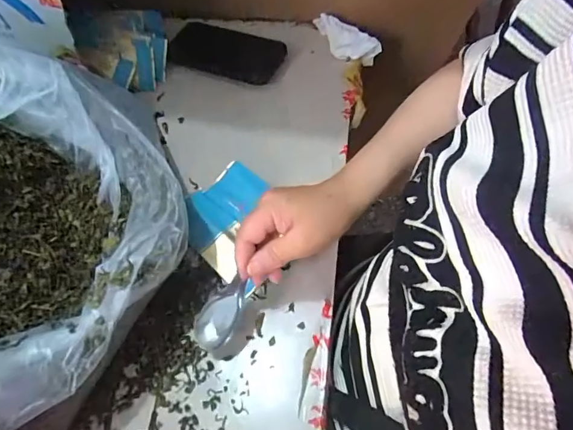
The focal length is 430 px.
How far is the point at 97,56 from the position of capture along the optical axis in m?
0.552

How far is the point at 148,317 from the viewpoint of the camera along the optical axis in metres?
0.419

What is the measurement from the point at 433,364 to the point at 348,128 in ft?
1.162

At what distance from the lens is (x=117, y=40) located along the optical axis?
562 mm

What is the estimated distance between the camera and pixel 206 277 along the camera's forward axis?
44.9cm

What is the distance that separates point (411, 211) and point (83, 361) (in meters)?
0.266

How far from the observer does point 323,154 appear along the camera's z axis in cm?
52.6

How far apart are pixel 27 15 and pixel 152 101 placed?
0.154m

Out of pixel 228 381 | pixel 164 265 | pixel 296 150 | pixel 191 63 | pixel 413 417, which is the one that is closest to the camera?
pixel 413 417

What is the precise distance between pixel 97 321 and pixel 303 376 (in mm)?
185

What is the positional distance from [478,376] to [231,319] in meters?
0.228

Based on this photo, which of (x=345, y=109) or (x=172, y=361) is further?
(x=345, y=109)

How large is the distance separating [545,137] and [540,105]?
0.063 ft

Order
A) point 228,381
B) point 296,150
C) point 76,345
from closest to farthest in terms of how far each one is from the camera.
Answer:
point 76,345
point 228,381
point 296,150

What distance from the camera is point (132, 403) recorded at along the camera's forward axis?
39.3 cm

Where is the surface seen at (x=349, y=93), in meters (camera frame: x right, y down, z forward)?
(0.084, -0.159, 0.557)

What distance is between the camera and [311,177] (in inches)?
20.78

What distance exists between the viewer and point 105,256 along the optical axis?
15.70 inches

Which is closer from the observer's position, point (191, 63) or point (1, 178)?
point (1, 178)

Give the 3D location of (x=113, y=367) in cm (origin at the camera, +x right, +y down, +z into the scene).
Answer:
(-16.2, 14.3, 40.5)

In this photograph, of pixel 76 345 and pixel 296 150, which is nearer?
pixel 76 345

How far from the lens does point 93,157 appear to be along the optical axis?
1.340 feet

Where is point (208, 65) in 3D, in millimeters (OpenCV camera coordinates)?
(-107, -205, 594)
